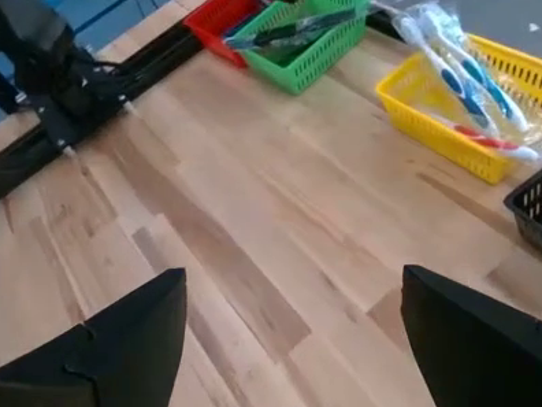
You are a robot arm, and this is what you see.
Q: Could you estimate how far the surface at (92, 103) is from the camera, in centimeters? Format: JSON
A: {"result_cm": 63.9}
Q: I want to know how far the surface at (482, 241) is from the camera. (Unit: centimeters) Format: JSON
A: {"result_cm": 39.2}
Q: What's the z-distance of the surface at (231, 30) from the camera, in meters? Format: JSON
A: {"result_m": 0.672}
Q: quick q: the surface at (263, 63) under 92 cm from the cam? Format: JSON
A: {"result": true}
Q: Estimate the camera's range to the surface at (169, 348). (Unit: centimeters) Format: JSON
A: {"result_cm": 8.8}
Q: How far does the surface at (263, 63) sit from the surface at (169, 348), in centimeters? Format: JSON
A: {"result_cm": 49.8}
